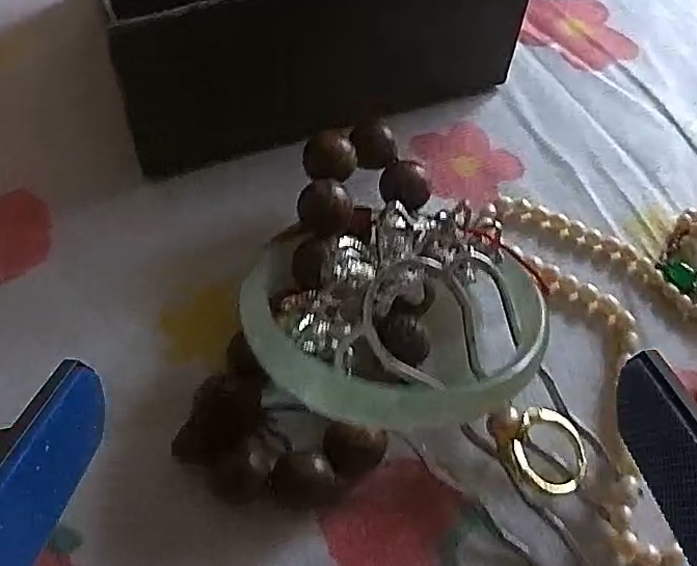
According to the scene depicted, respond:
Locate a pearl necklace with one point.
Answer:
[602,297]

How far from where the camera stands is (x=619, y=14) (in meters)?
0.24

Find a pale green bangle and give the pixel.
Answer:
(395, 339)

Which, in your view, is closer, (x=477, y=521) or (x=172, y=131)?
(x=477, y=521)

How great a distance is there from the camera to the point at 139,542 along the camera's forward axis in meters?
0.13

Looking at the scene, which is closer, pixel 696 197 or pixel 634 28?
pixel 696 197

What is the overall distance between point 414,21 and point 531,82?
6.4 centimetres

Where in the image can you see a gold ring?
(545, 448)

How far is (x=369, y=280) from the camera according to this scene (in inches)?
5.48

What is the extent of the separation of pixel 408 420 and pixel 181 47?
0.10m

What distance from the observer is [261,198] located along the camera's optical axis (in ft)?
0.59

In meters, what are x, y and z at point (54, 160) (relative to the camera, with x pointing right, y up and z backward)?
(-0.093, 0.036, -0.184)

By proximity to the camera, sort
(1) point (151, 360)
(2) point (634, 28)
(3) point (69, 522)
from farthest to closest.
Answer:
(2) point (634, 28) → (1) point (151, 360) → (3) point (69, 522)

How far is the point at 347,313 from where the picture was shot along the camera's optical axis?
0.14 m

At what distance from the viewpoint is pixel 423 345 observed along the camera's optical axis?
0.14m

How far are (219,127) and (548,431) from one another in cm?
11.9

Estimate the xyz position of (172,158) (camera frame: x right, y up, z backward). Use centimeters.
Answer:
(-5.0, 3.5, -17.5)

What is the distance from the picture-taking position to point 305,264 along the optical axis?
14.5 cm

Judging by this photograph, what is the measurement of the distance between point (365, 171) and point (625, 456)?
10.8 cm

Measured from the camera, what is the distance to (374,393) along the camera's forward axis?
12.3 cm
